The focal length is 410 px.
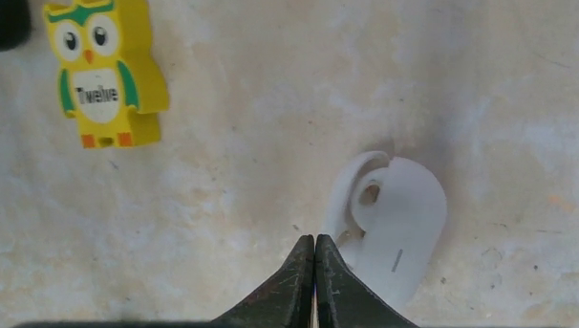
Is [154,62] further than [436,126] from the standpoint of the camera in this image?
Yes

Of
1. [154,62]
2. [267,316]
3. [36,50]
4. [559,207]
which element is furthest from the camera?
[36,50]

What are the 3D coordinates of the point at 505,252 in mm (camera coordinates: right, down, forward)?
(85, 35, 152)

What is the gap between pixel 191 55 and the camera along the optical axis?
0.654ft

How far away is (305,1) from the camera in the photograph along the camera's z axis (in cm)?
16.9

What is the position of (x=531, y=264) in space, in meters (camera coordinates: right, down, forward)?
(0.093, 0.039, 0.149)

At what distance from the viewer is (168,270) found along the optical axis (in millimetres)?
237

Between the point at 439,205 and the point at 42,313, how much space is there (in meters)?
0.292

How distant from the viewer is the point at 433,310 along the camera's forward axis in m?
0.171

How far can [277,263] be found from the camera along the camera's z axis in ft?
0.664

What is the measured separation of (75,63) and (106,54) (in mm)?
21

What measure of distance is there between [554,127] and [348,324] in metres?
0.113

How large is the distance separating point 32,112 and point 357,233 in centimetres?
21.2

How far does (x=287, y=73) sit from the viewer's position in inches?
7.06

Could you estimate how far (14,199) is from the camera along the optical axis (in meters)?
0.286

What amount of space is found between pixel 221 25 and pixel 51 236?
18.7cm

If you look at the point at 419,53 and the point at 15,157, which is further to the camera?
the point at 15,157

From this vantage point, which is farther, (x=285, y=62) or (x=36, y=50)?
(x=36, y=50)

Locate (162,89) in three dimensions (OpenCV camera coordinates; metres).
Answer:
(-0.060, -0.036, 0.207)

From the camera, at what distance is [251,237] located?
20.6 centimetres

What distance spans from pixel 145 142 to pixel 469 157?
0.493 feet

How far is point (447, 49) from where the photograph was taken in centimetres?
14.8

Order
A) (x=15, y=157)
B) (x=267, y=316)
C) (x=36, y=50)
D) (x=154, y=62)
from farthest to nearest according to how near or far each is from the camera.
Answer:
1. (x=15, y=157)
2. (x=36, y=50)
3. (x=154, y=62)
4. (x=267, y=316)
